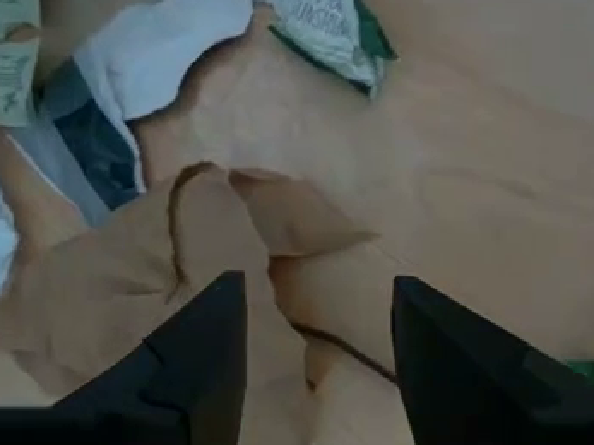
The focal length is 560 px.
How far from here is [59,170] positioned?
216mm

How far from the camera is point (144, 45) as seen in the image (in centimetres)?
20.4

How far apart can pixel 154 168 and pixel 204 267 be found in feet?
0.16

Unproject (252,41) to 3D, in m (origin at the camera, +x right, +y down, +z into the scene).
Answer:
(-0.016, -0.065, 0.198)

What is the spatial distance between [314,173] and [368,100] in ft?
0.10

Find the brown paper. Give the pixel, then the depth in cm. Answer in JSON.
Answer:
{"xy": [173, 264], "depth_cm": 18.8}

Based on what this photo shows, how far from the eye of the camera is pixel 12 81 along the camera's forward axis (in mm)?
218

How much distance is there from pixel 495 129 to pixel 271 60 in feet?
0.26

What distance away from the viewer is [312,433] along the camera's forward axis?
0.19 meters

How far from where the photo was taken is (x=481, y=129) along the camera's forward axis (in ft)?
0.58

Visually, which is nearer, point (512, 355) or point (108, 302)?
point (512, 355)

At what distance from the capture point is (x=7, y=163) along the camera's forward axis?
225 millimetres

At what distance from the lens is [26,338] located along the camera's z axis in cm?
21.6

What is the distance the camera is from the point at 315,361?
0.619 feet

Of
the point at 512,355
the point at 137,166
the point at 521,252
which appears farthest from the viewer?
the point at 137,166

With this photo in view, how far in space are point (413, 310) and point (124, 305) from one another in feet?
0.43

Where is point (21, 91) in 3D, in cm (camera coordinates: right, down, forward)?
(-11.0, -5.2, 21.3)

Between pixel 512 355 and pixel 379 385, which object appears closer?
pixel 512 355
